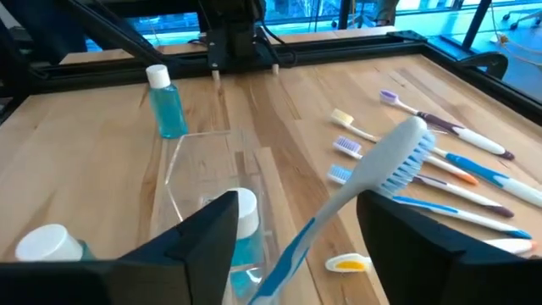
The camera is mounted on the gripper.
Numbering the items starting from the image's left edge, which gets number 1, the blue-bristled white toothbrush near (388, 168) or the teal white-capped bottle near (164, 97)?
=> the teal white-capped bottle
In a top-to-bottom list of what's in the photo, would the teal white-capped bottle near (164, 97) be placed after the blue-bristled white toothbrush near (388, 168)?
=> no
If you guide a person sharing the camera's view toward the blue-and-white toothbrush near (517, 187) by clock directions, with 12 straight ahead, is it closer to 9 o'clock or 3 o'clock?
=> 3 o'clock
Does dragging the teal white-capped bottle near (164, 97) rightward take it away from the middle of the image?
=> no
